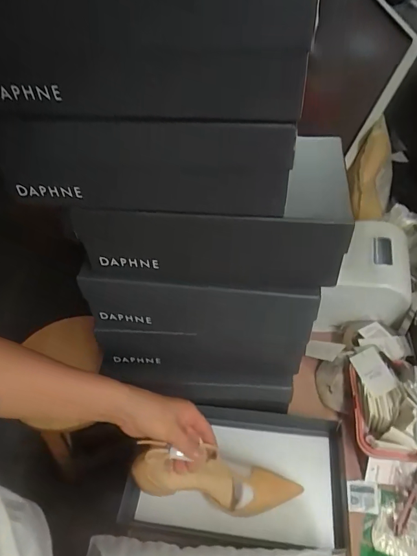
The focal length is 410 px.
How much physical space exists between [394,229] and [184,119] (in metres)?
0.542

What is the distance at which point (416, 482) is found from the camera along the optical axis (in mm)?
561

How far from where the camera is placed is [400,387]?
1.892 feet

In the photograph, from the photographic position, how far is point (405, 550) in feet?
1.680

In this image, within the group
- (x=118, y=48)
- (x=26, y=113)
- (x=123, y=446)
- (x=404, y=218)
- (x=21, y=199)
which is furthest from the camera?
(x=123, y=446)

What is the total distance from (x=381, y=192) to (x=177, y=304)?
551 mm

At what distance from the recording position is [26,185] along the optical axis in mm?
431

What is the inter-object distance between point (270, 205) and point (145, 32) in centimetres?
18.1

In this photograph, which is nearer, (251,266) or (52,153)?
(52,153)

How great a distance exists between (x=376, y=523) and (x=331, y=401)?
7.19 inches

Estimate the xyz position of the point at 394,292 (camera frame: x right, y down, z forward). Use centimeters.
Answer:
(30.8, 2.5, 68.3)

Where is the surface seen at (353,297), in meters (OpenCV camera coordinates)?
(0.249, 0.035, 0.707)

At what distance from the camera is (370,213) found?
856 millimetres

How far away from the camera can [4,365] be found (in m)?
0.423

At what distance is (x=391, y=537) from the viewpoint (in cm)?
52.4

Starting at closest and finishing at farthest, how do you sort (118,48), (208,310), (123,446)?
(118,48) < (208,310) < (123,446)

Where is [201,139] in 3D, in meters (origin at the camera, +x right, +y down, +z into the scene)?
(-0.007, -0.121, 0.367)

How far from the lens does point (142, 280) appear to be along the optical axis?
0.498m

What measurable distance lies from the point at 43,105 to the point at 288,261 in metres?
0.286

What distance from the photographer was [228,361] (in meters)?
0.589

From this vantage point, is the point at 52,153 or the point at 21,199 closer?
the point at 52,153

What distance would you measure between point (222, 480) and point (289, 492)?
96mm

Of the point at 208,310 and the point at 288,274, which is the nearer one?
the point at 288,274
